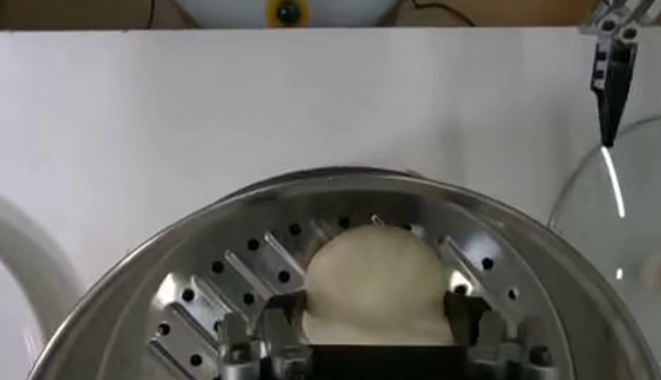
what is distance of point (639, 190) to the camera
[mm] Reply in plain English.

Depth: 424 millimetres.

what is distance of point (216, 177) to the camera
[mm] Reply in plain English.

Depth: 400 millimetres.

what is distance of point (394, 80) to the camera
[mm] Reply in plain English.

Depth: 408 millimetres.

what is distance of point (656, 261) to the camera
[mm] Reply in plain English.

Depth: 395 millimetres.

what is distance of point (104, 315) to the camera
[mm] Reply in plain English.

Depth: 207 millimetres.

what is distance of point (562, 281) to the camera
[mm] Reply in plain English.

Depth: 242 millimetres.

